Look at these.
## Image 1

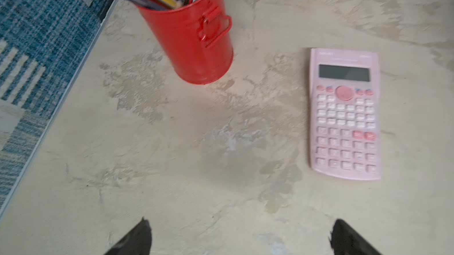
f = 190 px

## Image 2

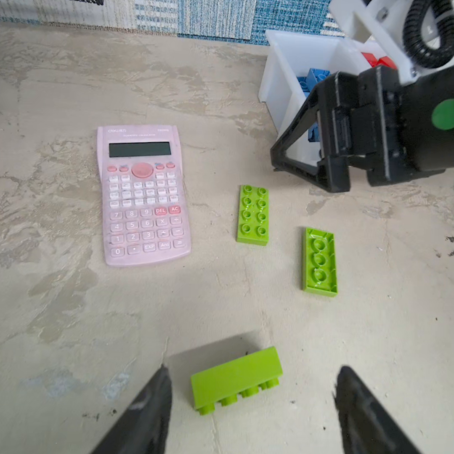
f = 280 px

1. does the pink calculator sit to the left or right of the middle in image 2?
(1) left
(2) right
1
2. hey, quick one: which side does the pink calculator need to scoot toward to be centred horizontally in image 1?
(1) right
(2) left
2
